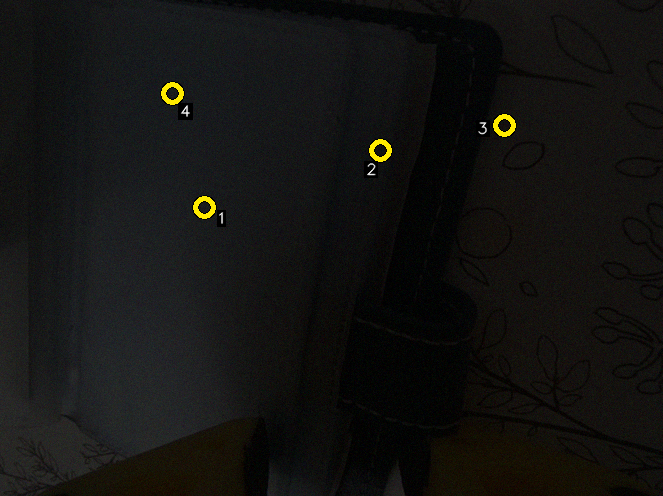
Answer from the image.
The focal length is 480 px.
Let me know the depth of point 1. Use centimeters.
8.5 cm
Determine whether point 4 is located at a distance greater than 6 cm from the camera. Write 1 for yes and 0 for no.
1
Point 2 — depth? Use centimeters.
7.3 cm
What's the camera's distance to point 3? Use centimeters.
7.5 cm
